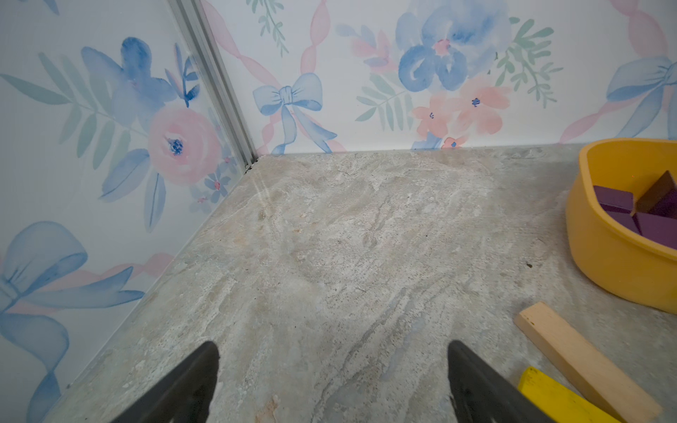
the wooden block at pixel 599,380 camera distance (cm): 15
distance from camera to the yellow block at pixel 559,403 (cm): 15
